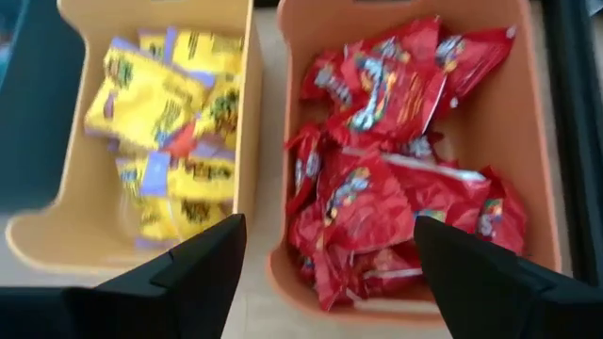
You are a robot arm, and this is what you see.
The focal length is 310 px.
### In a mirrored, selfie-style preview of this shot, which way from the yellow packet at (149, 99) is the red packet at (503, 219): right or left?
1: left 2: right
1

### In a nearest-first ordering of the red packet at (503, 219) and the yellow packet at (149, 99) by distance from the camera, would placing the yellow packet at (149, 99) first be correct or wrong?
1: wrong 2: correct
1

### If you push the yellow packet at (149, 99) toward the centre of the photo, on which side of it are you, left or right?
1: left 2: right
1

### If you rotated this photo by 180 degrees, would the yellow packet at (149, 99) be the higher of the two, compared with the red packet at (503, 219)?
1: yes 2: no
2

